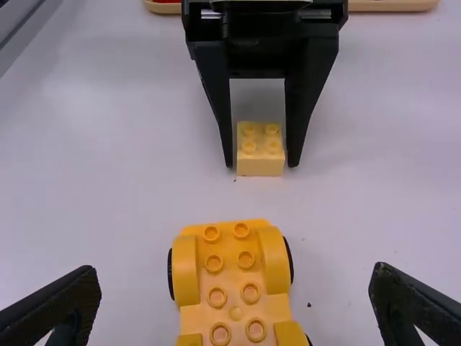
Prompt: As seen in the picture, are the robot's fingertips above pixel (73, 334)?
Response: Yes.

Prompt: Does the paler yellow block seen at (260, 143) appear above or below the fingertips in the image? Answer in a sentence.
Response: The paler yellow block seen at (260, 143) appears above the fingertips in the image.

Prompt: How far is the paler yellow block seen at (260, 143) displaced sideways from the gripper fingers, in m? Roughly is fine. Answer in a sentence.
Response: Measured sideways from the fingers, the position of the paler yellow block seen at (260, 143) is 0.02 m to the right.

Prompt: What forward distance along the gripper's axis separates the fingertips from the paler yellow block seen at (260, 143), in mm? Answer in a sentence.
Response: The axial distance from the jaws to the paler yellow block seen at (260, 143) is 113 mm.

